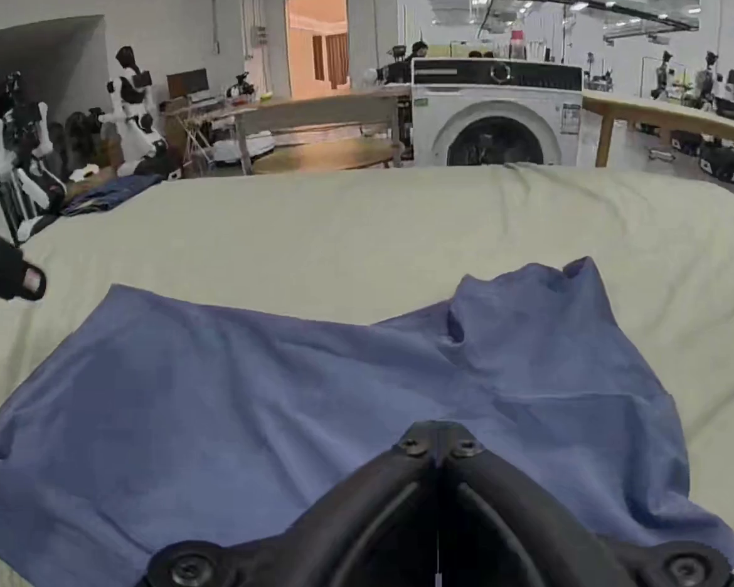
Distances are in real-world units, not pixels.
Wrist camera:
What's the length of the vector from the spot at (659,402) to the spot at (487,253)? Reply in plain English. The real-world distance between the spot at (659,402) and the spot at (487,253) is approximately 0.276 m.
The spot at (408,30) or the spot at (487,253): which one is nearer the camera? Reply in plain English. The spot at (408,30) and the spot at (487,253) differ in depth, and the closer of them is the spot at (487,253).
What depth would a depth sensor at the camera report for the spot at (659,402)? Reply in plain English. Relative to the camera, the spot at (659,402) sits at a depth of 0.189 m.
